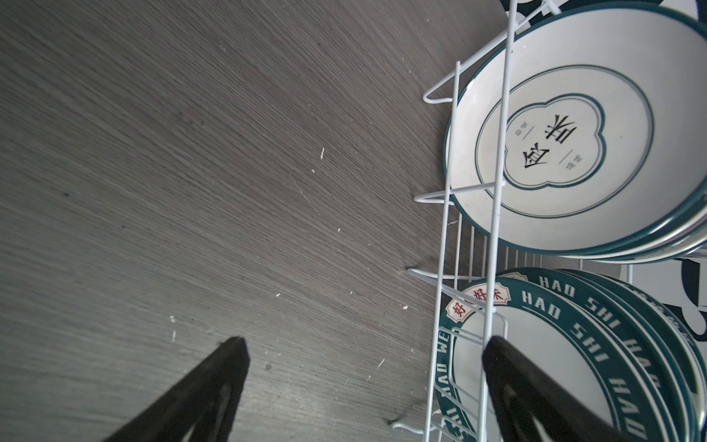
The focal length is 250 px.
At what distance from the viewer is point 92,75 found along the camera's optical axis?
14.6cm

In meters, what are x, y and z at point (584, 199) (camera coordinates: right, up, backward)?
(0.210, 0.012, -0.231)

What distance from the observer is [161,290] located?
0.16 meters

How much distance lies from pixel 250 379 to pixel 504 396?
7.03 inches

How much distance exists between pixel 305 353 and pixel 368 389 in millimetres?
81

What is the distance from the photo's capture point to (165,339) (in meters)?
0.16

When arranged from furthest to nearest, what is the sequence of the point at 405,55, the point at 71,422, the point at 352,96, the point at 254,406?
the point at 405,55
the point at 352,96
the point at 254,406
the point at 71,422

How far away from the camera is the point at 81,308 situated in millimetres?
142

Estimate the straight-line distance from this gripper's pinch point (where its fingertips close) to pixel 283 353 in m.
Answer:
0.14

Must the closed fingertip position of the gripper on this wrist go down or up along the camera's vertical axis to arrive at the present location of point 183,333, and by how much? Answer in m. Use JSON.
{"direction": "down", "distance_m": 0.026}

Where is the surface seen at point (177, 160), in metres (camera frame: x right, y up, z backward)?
(-0.124, 0.033, -0.166)

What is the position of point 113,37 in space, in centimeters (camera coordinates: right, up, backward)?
(-15.2, 10.0, -15.1)

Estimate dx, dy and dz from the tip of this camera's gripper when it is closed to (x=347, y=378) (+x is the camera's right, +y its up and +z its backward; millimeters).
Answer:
(-12, -94, -134)

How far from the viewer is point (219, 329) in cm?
17.7

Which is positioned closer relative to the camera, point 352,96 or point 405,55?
point 352,96

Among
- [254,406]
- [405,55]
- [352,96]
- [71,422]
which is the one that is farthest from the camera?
[405,55]

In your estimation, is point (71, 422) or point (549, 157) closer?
point (71, 422)

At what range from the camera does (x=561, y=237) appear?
0.766 feet

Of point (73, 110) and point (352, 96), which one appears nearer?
point (73, 110)

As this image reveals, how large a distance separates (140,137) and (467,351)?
13.08 inches

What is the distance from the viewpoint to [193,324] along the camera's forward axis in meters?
0.17

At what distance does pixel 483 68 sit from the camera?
0.25 meters

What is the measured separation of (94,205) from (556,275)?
0.35 metres

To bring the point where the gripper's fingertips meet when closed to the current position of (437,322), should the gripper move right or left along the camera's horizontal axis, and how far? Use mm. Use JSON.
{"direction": "right", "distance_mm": 74}

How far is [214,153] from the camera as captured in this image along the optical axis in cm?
17.8

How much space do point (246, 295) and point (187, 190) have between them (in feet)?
0.27

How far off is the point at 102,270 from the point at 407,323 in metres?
0.25
